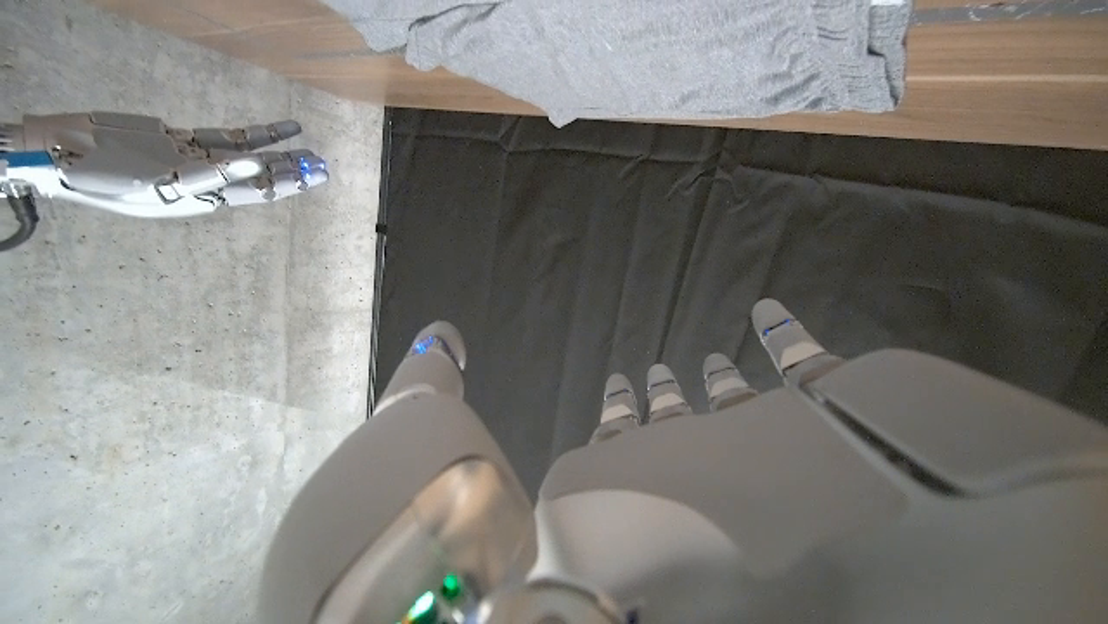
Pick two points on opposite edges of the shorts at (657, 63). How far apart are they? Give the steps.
Actual size: about 49.7 cm
Edge pixels: (407, 63), (904, 63)
Size in the image = 904 - 407 = 497 px
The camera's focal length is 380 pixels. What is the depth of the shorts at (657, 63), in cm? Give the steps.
Depth = focal length * actual size / size in the image = 380 * 49.7 / 497 = 38.0 cm
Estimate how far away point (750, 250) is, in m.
0.548
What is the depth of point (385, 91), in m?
0.779
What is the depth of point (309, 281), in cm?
102.1
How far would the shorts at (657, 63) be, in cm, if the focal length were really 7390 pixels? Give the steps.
Depth = focal length * actual size / size in the image = 7390 * 49.7 / 497 = 739.0 cm
